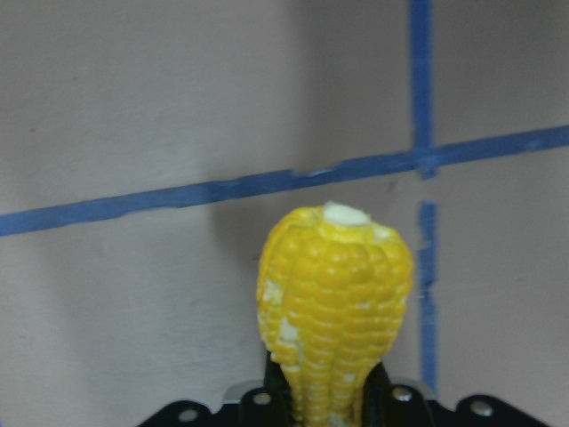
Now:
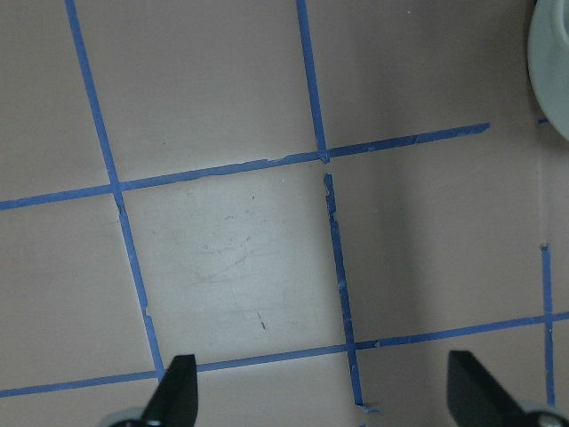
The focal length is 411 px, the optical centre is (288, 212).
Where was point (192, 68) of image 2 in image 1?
out of view
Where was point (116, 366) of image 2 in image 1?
out of view
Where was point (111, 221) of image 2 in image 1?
out of view
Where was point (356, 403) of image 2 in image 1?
out of view
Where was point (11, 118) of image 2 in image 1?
out of view
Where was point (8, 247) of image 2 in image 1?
out of view
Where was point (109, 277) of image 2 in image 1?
out of view
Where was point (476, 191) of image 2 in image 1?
out of view
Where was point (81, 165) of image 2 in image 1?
out of view
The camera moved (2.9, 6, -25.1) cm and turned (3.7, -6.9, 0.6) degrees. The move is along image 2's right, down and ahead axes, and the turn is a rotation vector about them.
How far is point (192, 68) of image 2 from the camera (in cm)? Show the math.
In image 1: out of view, so can't triangulate
Depth ~ 44.4 cm
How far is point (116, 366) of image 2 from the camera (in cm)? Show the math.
In image 1: out of view, so can't triangulate
Depth ~ 52.1 cm
